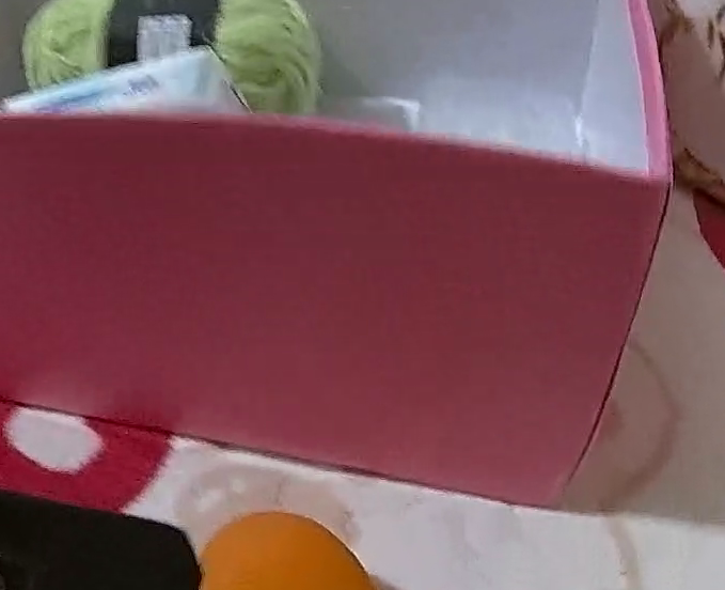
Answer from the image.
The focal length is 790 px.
Q: From this vantage point, how far off is the spot at pixel x=406, y=385?
1. 7.2 in
2. 4.3 in
3. 2.6 in
A: 1. 7.2 in
Q: From this vantage point, how far off is the spot at pixel x=710, y=579?
1. 4.9 in
2. 7.3 in
A: 2. 7.3 in
Q: From this vantage point, how far off is the spot at pixel x=89, y=124?
1. 5.8 in
2. 3.7 in
A: 1. 5.8 in
Q: From this vantage point, how far off is the spot at pixel x=712, y=445?
1. 8.5 in
2. 5.1 in
3. 3.1 in
A: 1. 8.5 in
Q: From this vantage point, how far off is the spot at pixel x=66, y=437?
1. 12.8 in
2. 8.6 in
A: 2. 8.6 in
Q: From this vantage point, how far off is the spot at pixel x=429, y=29?
1. 12.8 in
2. 18.0 in
A: 1. 12.8 in
Q: I'd like the distance from the camera to the spot at pixel x=66, y=129.
1. 5.9 in
2. 8.5 in
3. 12.3 in
A: 1. 5.9 in
Q: Measure the straight-line distance from the spot at pixel x=429, y=29 to the spot at pixel x=66, y=437.
1. 8.7 in
2. 5.9 in
3. 4.0 in
A: 1. 8.7 in
